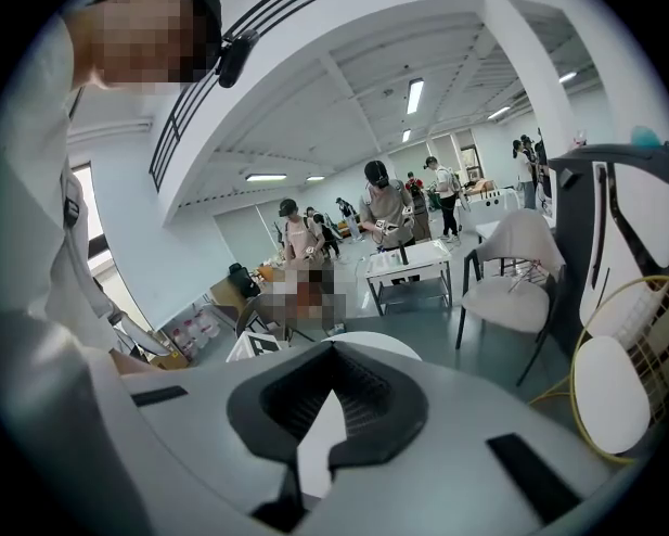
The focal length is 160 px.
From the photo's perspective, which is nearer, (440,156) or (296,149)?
(296,149)

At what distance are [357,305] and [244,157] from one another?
2992mm

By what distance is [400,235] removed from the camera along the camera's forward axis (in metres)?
1.514

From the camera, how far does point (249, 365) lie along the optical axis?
0.242ft

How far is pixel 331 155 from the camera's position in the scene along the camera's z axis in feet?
13.311

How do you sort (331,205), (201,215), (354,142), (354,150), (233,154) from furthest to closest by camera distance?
(331,205) > (354,150) > (354,142) > (201,215) > (233,154)

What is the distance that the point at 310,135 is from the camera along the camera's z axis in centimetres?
257.4

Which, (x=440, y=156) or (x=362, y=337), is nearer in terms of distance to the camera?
(x=362, y=337)

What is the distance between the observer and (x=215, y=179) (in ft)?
8.470

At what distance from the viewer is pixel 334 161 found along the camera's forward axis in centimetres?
457.4

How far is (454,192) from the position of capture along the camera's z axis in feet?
7.321

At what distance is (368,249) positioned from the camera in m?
4.166

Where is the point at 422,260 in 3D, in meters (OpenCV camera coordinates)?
(0.672, -0.051, 1.168)

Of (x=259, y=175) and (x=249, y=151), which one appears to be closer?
(x=249, y=151)

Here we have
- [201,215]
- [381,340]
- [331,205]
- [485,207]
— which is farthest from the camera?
[331,205]

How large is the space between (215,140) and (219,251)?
113.24 inches

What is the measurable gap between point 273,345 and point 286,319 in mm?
1023

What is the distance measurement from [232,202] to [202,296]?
262.7cm

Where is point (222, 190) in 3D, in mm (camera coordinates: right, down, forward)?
(-2688, -1844, 3273)

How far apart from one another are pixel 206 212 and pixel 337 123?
3546 millimetres

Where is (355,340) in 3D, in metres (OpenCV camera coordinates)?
(0.073, 0.259, 0.562)

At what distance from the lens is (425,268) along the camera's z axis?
45.70 inches

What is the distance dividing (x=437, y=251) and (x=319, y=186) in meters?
4.897
